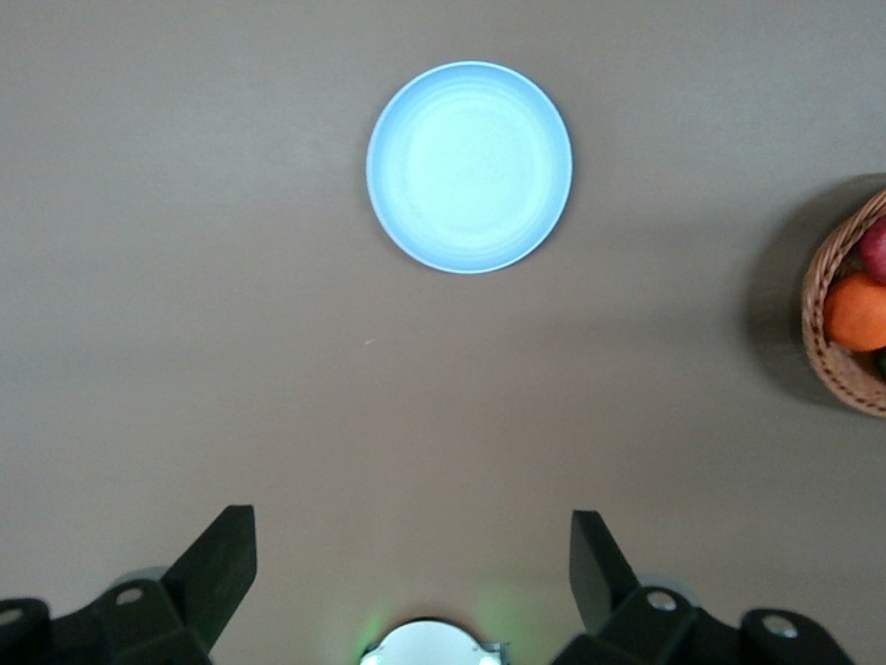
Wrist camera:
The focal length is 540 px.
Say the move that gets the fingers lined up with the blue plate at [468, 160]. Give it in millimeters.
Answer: Right by 31 millimetres and up by 207 millimetres
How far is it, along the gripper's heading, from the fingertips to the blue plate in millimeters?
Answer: About 393 millimetres
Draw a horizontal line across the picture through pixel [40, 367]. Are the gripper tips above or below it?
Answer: Below
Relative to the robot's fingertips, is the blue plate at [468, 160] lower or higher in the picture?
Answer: Higher
